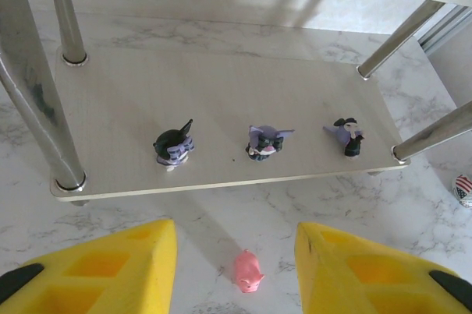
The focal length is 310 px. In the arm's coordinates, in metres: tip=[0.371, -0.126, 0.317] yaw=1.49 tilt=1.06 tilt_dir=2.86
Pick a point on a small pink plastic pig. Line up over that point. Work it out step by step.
Small pink plastic pig: at (248, 276)
Going straight down, the gripper lands at: (151, 289)
Gap right in the picture ~ 0.110 m
Gap up in the picture ~ 0.017 m
Picture right, in the arm's axes = (cos(yaw), sin(yaw)) = (cos(1.49), sin(1.49)) = (0.081, 0.997)
Picture up, in the arm's axes = (-sin(yaw), cos(yaw)) = (-0.997, 0.081)
Move = gap right * picture right + gap up * picture up = 0.110 * (0.081, 0.997) + 0.017 * (-0.997, 0.081) = (-0.008, 0.111) m
Target = tip + move = (0.371, -0.126) + (-0.008, 0.111) = (0.363, -0.015) m
Distance to move = sqrt((-0.008)**2 + 0.111**2) = 0.111 m
Lined up already (within 0.02 m)? 0.111 >= 0.02, so no
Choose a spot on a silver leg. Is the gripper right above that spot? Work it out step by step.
Silver leg: at (14, 50)
Going straight down, the gripper lands at: (151, 289)
Gap right in the picture ~ -0.098 m
Gap up in the picture ~ 0.085 m
Picture right, in the arm's axes = (cos(yaw), sin(yaw)) = (cos(1.49), sin(1.49)) = (0.081, 0.997)
Picture up, in the arm's axes = (-sin(yaw), cos(yaw)) = (-0.997, 0.081)
Move = gap right * picture right + gap up * picture up = -0.098 * (0.081, 0.997) + 0.085 * (-0.997, 0.081) = (-0.093, -0.091) m
Target = tip + move = (0.371, -0.126) + (-0.093, -0.091) = (0.278, -0.217) m
Distance to move = sqrt((-0.093)**2 + (-0.091)**2) = 0.130 m
Lined up (within 0.02 m)? 0.130 >= 0.02, so no
